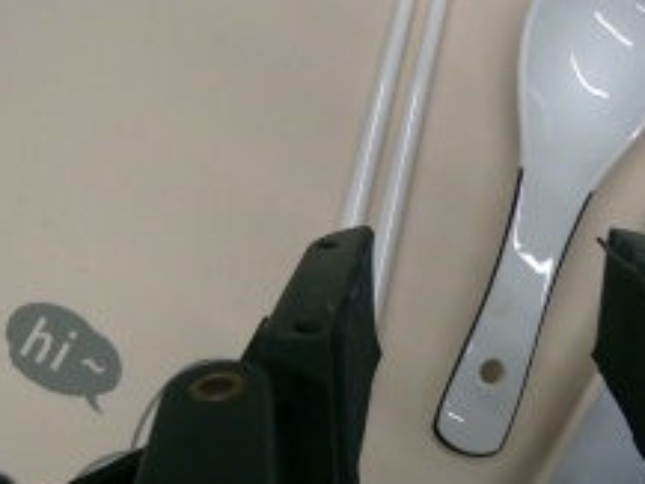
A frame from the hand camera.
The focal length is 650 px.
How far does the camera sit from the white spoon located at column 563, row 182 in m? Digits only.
0.152
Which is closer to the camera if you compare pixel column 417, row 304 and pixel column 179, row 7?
pixel column 417, row 304
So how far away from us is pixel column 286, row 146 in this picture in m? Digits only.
0.177
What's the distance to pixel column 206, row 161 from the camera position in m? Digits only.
0.179
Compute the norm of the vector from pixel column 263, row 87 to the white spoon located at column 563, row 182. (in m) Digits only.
0.085
